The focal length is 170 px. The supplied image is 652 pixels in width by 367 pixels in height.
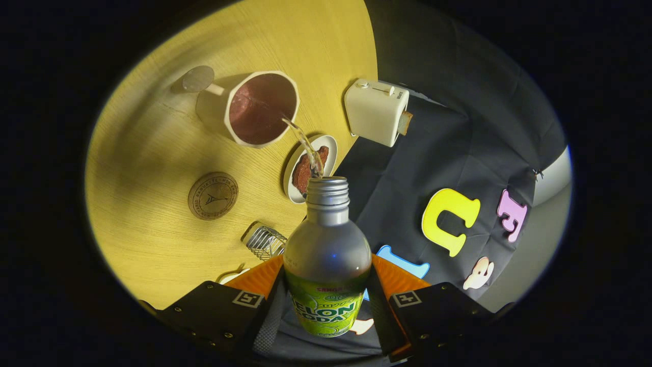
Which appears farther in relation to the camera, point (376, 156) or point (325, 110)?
point (376, 156)

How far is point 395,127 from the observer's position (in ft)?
1.239

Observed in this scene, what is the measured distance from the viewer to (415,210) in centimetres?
60.3

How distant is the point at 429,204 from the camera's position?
23.55 inches

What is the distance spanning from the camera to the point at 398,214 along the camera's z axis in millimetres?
611

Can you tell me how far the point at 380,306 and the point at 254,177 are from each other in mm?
292

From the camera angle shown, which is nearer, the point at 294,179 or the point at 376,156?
the point at 294,179

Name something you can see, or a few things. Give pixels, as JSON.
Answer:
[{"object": "cup", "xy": [259, 108]}]

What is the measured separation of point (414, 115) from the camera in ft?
2.172

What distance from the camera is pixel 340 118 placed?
0.433 meters

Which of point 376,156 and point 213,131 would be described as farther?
point 376,156

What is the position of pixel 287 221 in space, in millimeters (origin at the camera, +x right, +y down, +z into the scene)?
(-129, 110, 492)

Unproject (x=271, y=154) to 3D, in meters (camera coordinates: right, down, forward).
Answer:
(-0.110, -0.077, 0.297)

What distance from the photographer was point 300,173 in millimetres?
377

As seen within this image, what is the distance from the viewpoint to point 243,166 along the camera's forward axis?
9.84 inches

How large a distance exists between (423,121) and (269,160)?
2.428ft

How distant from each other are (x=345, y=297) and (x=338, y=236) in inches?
2.14

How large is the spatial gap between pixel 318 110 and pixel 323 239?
1.114 feet
